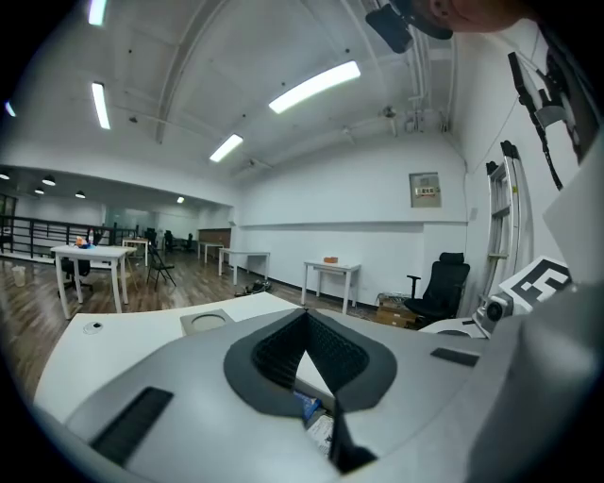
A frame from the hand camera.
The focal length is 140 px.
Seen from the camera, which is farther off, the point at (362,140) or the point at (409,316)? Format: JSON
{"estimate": "point at (362,140)"}
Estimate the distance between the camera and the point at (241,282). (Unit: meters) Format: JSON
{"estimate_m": 3.00}
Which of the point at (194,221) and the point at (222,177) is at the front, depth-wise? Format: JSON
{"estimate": "point at (222,177)"}
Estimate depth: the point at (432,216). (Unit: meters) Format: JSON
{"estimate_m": 1.66}
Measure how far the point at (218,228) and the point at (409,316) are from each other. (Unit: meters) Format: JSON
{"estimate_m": 6.04}
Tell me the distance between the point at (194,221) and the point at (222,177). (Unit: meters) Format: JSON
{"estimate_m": 2.71}
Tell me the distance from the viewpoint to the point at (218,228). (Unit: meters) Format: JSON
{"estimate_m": 5.02}
